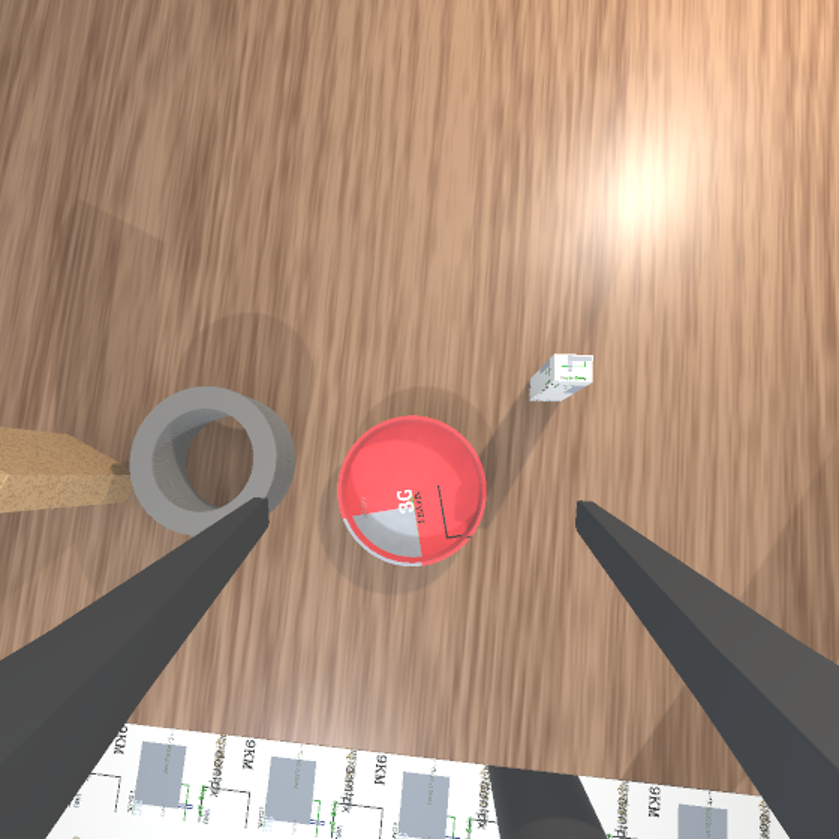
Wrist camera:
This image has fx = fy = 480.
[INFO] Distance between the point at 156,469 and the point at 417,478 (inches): 7.8
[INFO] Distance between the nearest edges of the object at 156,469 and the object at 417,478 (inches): 1.6
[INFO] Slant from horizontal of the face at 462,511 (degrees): 0
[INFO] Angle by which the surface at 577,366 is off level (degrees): 0
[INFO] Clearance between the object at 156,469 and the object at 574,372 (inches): 7.8
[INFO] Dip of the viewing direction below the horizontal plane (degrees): 83
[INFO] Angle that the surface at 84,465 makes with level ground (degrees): 90
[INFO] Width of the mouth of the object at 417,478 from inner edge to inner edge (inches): 4.4
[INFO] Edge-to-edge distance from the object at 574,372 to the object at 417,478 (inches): 2.5
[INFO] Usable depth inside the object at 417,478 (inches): 0.6
